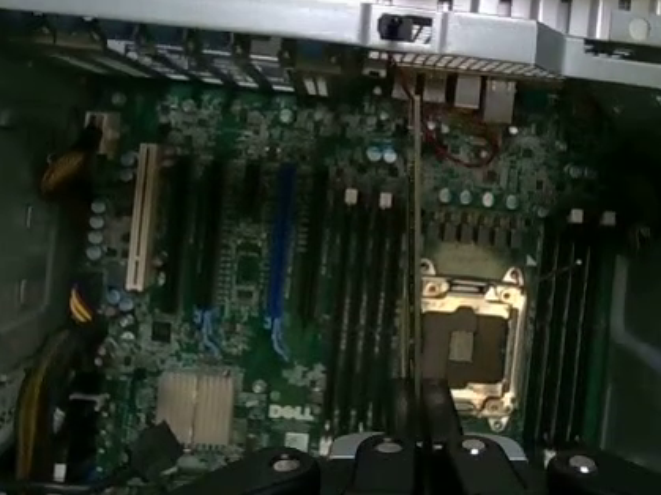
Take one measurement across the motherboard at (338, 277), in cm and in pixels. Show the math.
Physical size ≈ 31.1 cm
Endpoints: (74, 282), (595, 273)
Apparent size = √((595 − 74)² + (282 − 273)²) = 521 px
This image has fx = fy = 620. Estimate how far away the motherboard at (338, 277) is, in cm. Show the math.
Depth = focal length × physical size / apparent size = 620 × 31.1 / 521 = 37.0 cm
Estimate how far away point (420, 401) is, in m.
0.14
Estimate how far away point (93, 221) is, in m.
0.36
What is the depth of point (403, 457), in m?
0.10
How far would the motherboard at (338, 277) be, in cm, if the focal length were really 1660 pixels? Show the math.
Depth = focal length × physical size / apparent size = 1660 × 31.1 / 521 = 99.1 cm
